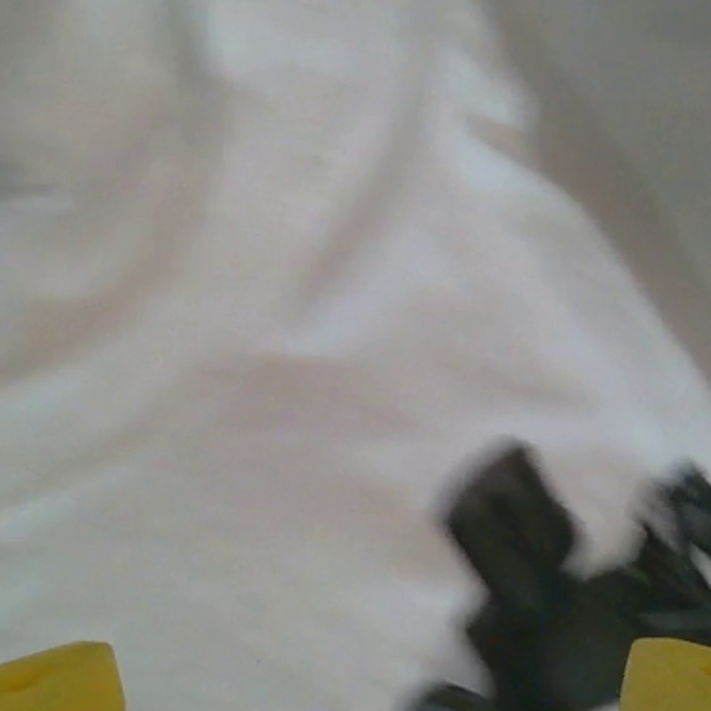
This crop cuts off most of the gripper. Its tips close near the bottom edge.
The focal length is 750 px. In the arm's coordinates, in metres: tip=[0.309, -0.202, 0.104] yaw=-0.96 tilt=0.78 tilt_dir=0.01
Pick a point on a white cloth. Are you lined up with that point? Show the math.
White cloth: at (159, 416)
Spot straight below the gripper: (185, 615)
Error right in the picture ≈ -0.007 m
Error up in the picture ≈ 0.045 m
Picture right, in the arm's axes = (cos(yaw), sin(yaw)) = (cos(-0.96), sin(-0.96)) = (0.574, -0.819)
Picture up, in the arm's axes = (-sin(yaw), cos(yaw)) = (0.819, 0.574)
Move = error right · picture right + error up · picture up = -0.007 · (0.574, -0.819) + 0.045 · (0.819, 0.574) = (0.033, 0.032) m
New position = tip + move = (0.309, -0.202) + (0.033, 0.032) = (0.342, -0.170) m
Length of the move = √(0.033² + 0.032²) = 0.046 m
Lined up (within 0.02 m)? 0.046 ≥ 0.02, so no
